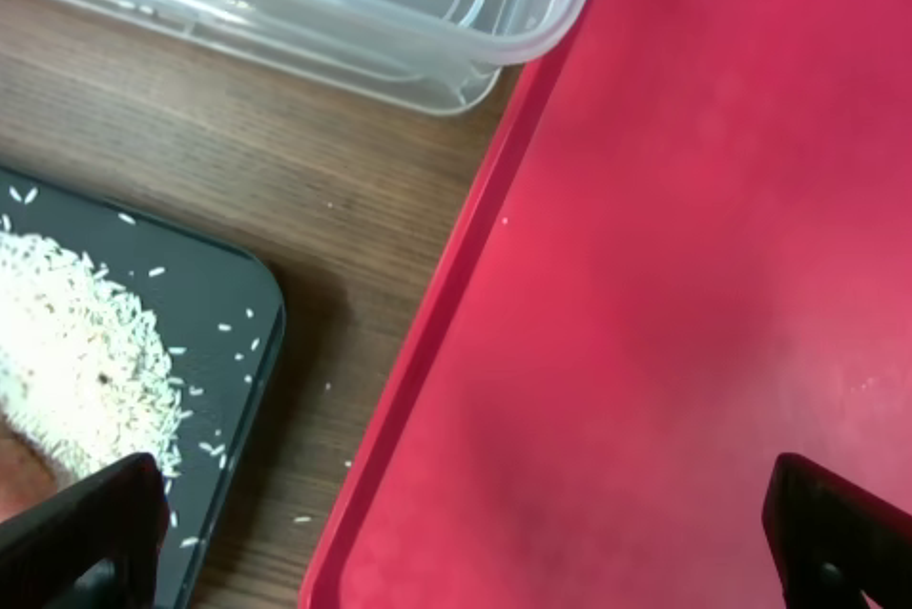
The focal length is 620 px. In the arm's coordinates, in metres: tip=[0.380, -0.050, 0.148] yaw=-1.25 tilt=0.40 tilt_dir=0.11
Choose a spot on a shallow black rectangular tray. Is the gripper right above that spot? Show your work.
Shallow black rectangular tray: at (222, 304)
Going straight down, the gripper lands at: (433, 330)
Gap right in the picture: about -0.082 m
Gap up in the picture: about 0.009 m
Picture right, in the arm's axes = (cos(yaw), sin(yaw)) = (cos(-1.25), sin(-1.25)) = (0.315, -0.949)
Picture up, in the arm's axes = (-sin(yaw), cos(yaw)) = (0.949, 0.315)
Move = gap right * picture right + gap up * picture up = -0.082 * (0.315, -0.949) + 0.009 * (0.949, 0.315) = (-0.017, 0.081) m
Goal = tip + move = (0.380, -0.050) + (-0.017, 0.081) = (0.363, 0.031) m
Length of the move = sqrt((-0.017)^2 + 0.081^2) = 0.083 m
Lined up (within 0.02 m)? 0.083 >= 0.02, so no
